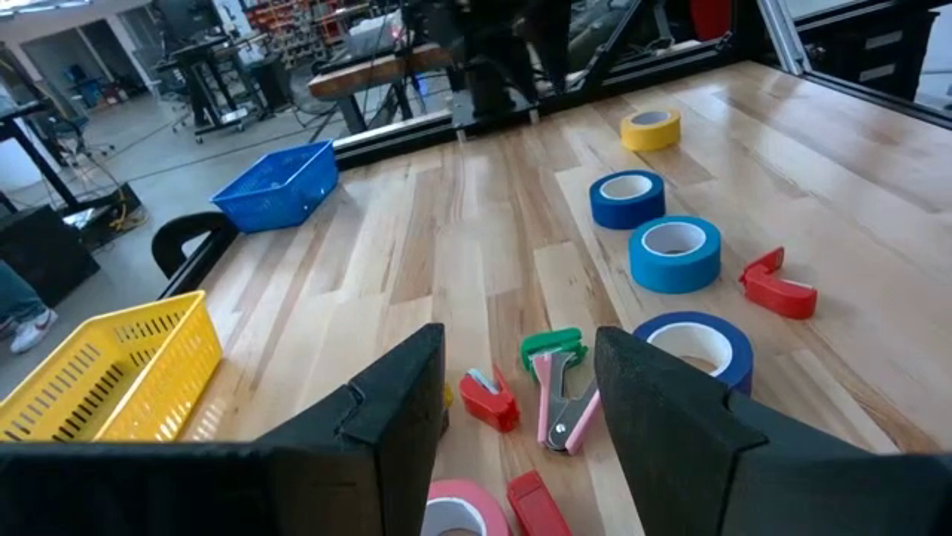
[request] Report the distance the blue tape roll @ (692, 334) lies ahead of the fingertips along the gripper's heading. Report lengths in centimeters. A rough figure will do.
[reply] 14
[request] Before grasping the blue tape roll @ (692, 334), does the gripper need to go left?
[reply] no
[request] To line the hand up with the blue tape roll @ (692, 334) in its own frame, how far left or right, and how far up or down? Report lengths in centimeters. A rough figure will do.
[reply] right: 11, then down: 7
